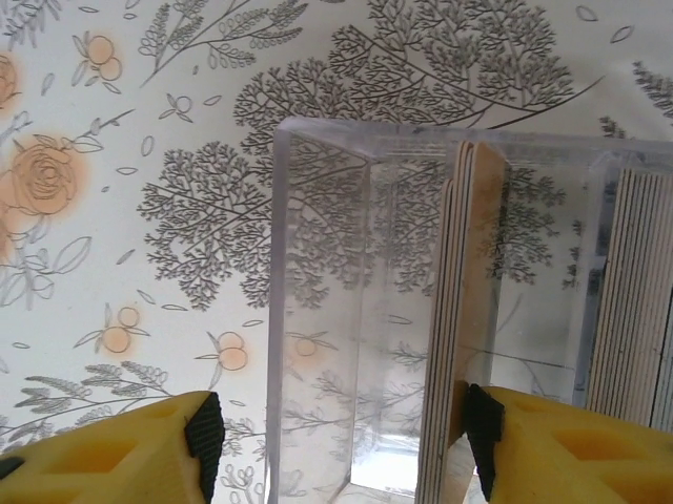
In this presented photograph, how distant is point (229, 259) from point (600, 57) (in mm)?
138

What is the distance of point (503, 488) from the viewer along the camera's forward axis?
0.250ft

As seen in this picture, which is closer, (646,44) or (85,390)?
(646,44)

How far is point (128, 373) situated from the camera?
16.0 centimetres

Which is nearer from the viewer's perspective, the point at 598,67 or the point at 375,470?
the point at 598,67

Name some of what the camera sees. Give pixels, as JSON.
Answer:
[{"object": "small clear plastic box", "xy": [326, 316]}, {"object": "credit cards", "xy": [464, 316]}]

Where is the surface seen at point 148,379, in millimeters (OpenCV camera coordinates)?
(-75, 50, 160)

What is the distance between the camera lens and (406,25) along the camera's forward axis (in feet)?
0.430

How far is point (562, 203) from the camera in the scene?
132 millimetres

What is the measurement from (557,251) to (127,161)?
15.4 centimetres

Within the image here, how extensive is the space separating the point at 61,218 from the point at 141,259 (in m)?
0.036

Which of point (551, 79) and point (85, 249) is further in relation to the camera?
point (85, 249)

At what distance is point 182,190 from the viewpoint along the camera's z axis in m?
0.148

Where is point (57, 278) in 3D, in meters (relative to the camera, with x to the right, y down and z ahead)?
(-0.111, 0.011, 0.159)

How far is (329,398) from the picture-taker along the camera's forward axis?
151 millimetres

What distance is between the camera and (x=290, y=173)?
142mm

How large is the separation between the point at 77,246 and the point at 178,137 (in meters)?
0.059

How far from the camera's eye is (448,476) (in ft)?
0.305
